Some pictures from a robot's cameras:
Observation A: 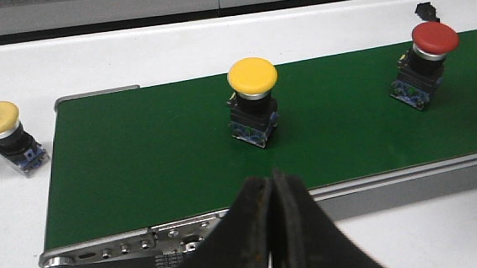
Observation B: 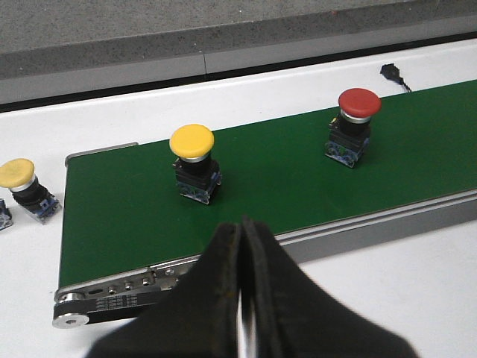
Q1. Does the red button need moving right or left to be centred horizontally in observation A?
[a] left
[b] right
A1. [a]

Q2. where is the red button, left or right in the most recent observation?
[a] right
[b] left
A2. [a]

